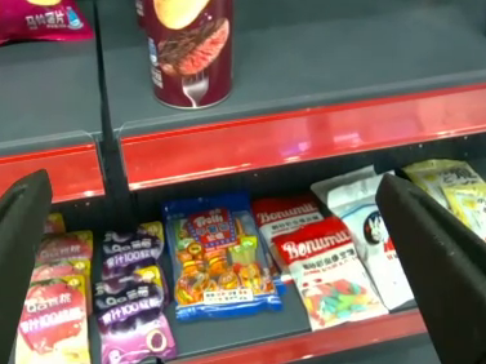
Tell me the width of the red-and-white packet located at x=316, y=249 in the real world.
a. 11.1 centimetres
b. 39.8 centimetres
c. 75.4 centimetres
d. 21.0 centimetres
a
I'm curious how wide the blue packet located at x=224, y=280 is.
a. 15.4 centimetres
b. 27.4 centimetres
a
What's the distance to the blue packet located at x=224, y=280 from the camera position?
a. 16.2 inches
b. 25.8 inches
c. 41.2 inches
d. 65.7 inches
b
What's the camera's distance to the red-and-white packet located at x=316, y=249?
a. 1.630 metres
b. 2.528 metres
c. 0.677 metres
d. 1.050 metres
c
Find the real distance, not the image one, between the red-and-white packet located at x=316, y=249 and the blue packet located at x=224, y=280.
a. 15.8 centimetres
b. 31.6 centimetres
a
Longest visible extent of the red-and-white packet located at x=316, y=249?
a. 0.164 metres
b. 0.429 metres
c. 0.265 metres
a
